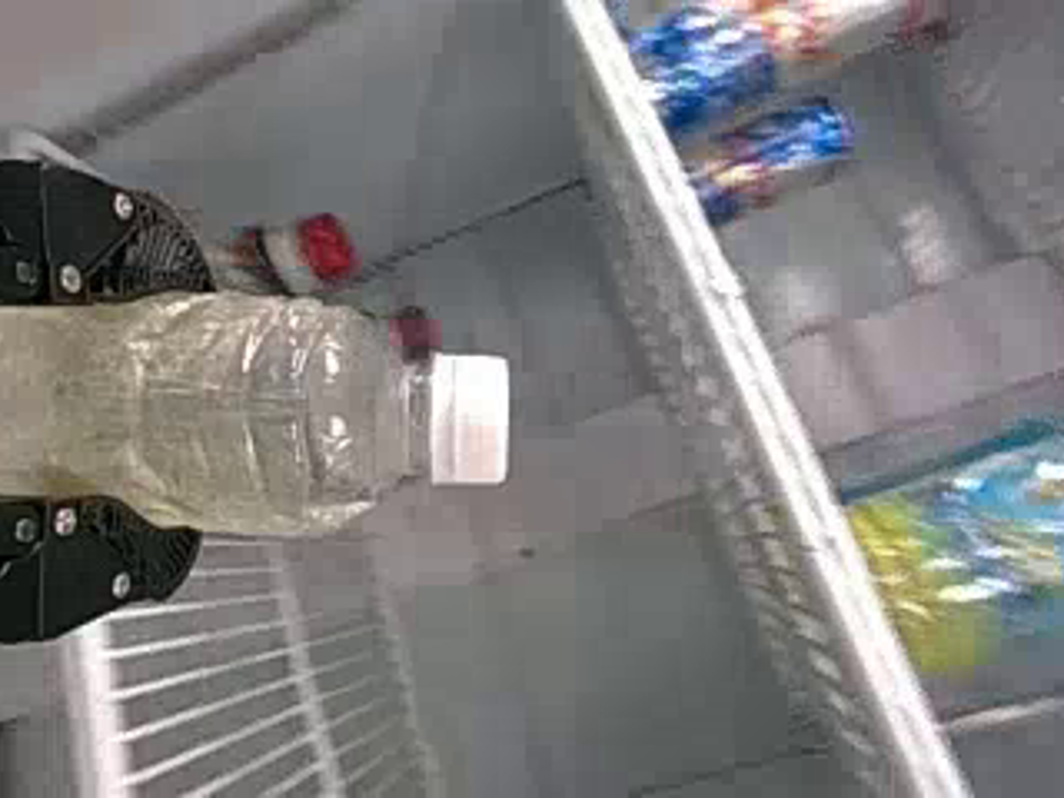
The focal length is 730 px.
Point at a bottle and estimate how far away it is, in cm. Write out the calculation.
Location: (231, 407)
Opposite edges: (172, 294), (172, 523)
Size in pixels = 523 - 294 = 229 px
Real size ~ 4.8 cm
Distance = focal length * real size / size in pixels = 730 * 4.8 / 229 = 15.3 cm
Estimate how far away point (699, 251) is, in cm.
25.1
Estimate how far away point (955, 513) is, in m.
0.248
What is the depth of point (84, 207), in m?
0.142
